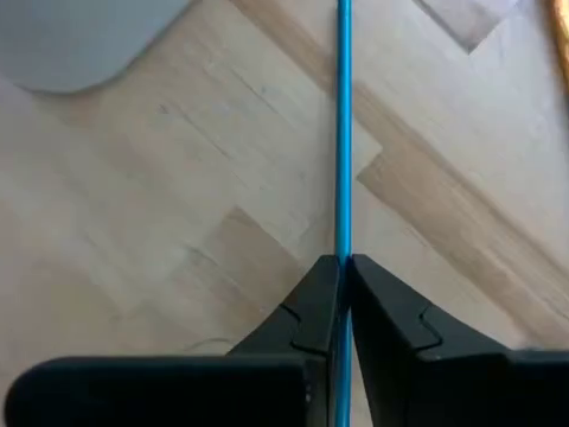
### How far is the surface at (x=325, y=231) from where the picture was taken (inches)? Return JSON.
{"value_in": 4.6}

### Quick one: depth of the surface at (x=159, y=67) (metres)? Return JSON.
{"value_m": 0.120}

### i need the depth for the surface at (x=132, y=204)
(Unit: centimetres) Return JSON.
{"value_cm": 11.6}

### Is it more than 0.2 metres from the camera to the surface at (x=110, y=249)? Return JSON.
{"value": false}

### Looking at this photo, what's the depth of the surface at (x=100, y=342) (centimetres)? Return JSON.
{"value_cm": 11.3}

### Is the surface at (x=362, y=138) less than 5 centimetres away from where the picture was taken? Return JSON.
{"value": false}

